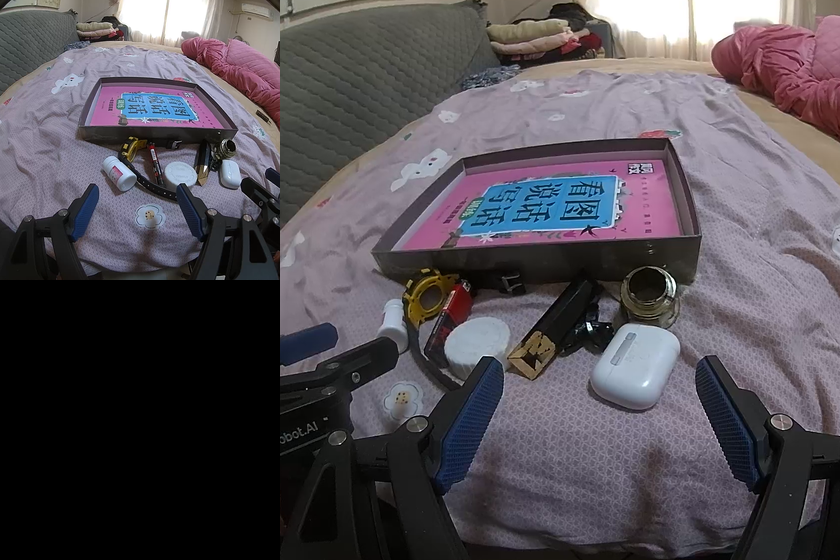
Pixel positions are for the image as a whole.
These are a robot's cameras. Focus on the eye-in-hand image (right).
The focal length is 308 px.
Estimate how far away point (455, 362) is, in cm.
17.8
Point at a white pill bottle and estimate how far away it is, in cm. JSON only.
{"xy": [394, 324], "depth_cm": 19.4}
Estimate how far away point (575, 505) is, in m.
0.136
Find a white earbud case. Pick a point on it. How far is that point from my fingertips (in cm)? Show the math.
Where the fingertips would meet: pixel (604, 363), depth: about 12.9 cm
White earbud case: pixel (635, 371), depth: about 17.0 cm
Forward = object depth - fingertip depth = 17.0 - 12.9 = 4.1 cm
Right of the fingertips: about 1.8 cm
Down from the fingertips: about 1.6 cm
Straight-line distance = sqrt(forward^2 + right^2 + down^2) = sqrt(4.1^2 + 1.8^2 + 1.6^2) = 4.8 cm
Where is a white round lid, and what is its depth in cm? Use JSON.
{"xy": [478, 343], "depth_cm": 19.0}
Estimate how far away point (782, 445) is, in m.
0.062
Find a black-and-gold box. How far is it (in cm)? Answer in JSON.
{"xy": [553, 331], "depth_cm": 19.6}
